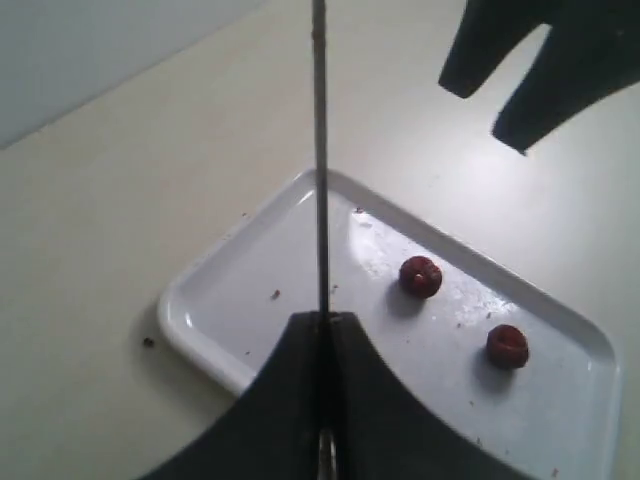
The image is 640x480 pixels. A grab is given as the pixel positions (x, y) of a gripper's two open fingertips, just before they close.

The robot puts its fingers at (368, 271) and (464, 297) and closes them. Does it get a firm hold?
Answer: Yes

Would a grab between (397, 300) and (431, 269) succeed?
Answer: Yes

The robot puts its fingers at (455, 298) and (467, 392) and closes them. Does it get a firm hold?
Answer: No

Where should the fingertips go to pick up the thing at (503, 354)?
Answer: [[469, 351], [530, 355]]

